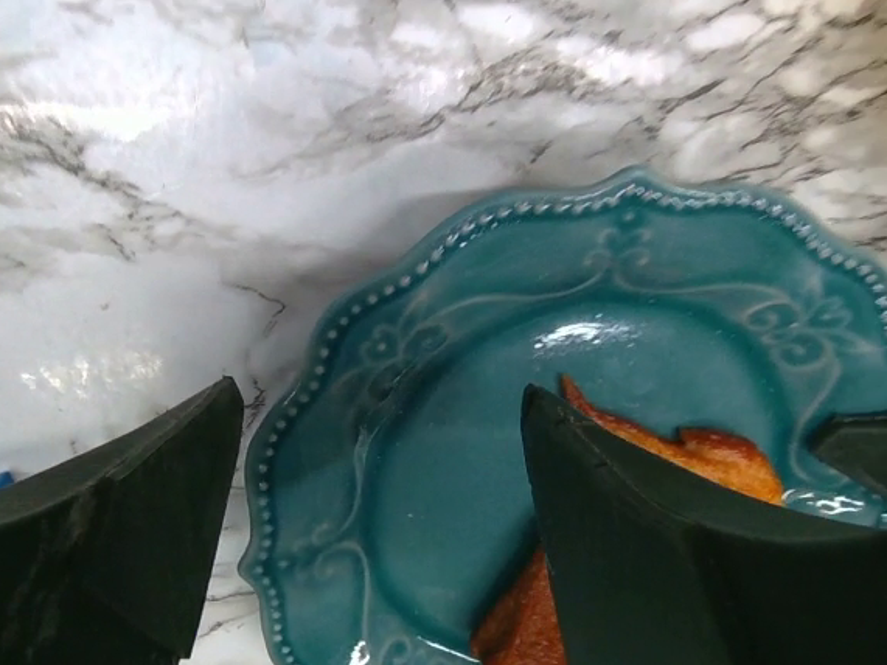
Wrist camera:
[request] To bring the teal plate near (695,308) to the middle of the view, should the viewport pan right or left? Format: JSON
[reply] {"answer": "right"}
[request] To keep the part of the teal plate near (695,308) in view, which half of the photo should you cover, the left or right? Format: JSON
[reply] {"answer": "left"}
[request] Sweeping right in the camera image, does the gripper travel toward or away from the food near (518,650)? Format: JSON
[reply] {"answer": "toward"}
